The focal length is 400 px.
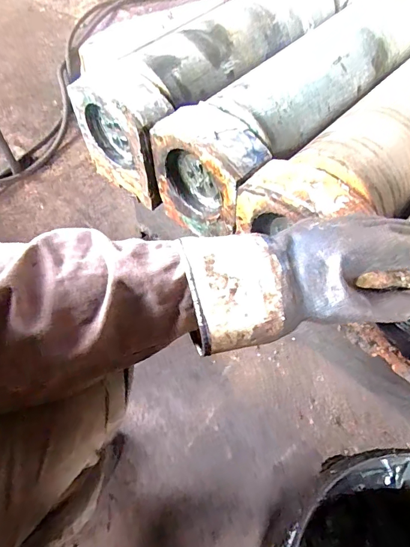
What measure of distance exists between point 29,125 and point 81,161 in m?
0.231

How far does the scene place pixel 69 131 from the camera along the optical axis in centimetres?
117.8

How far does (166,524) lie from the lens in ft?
2.260

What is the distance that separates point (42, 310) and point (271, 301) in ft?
0.579

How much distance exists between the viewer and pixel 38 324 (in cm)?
29.6

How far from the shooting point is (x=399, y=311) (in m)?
0.344

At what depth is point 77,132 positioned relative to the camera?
3.889 feet

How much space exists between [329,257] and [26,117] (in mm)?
1195

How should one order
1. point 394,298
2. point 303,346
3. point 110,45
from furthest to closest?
point 110,45 → point 303,346 → point 394,298

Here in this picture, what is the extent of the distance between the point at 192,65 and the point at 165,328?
430 mm

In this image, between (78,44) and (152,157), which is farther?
(78,44)

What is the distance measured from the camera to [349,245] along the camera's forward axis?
33.2 cm

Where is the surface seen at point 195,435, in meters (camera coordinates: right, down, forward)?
(-0.018, 0.314, 0.774)

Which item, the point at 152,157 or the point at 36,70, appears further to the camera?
the point at 36,70

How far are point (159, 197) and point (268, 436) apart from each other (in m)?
0.495

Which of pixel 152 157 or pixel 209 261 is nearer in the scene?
pixel 209 261

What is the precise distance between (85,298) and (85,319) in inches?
0.66

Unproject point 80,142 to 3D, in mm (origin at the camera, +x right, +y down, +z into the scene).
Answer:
(-363, -383, 1188)

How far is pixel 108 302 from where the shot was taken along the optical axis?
0.314 meters

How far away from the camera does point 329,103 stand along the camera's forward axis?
0.581 metres

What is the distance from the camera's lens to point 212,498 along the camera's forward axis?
2.327 feet

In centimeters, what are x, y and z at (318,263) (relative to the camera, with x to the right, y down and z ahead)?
(9.2, -0.8, 33.1)

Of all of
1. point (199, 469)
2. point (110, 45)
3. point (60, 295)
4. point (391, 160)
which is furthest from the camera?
point (110, 45)
